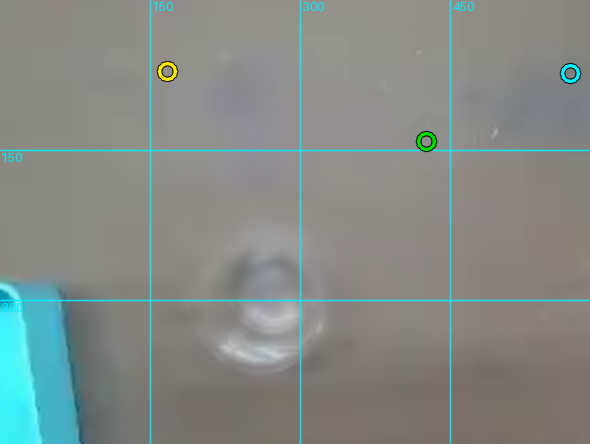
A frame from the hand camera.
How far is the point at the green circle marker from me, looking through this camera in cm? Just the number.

59.5

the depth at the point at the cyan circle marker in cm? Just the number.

59.0

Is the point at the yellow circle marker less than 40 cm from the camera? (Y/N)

N

